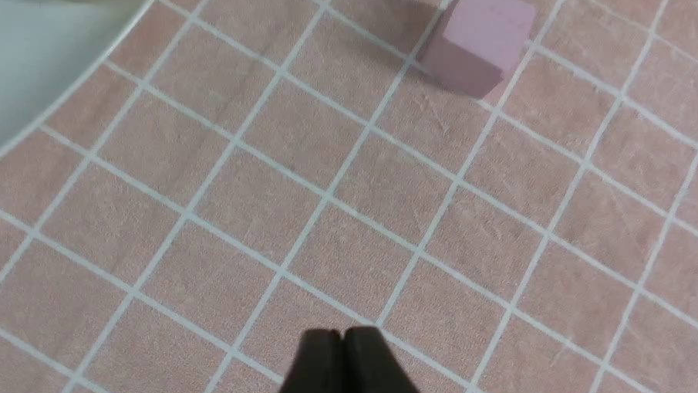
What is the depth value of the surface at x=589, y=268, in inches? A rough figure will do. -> It's about 13 in away.
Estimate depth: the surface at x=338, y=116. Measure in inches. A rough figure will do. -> 13 in or so.
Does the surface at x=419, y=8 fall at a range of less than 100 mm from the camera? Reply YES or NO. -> NO
